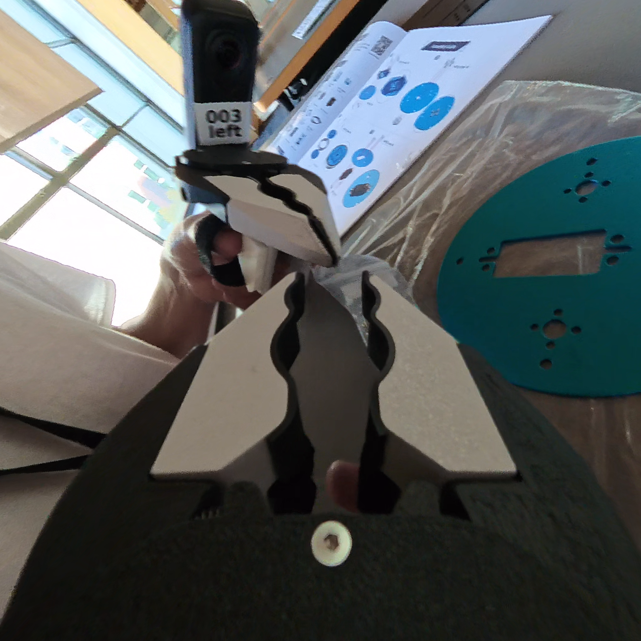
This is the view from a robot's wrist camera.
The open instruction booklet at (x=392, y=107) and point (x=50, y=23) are 493.6 centimeters apart.
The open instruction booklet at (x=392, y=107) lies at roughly 31.6 centimeters from the camera.
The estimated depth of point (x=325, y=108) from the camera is 42.2 centimeters.
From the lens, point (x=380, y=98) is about 34.2 centimeters away.
